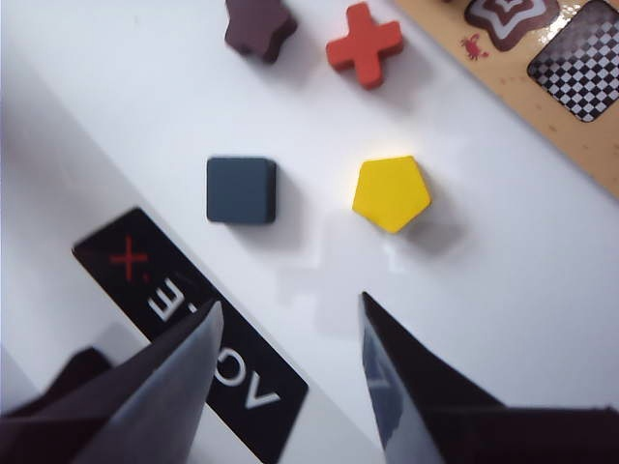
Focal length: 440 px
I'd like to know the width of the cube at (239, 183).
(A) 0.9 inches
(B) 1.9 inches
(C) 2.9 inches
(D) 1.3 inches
D

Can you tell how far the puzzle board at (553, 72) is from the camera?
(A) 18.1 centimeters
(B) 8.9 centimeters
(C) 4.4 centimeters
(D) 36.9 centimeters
A

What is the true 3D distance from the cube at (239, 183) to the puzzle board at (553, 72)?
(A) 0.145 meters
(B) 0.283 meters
A

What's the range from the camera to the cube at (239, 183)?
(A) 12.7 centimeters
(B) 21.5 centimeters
B

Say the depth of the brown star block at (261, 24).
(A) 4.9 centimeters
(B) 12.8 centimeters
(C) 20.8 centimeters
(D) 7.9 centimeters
C

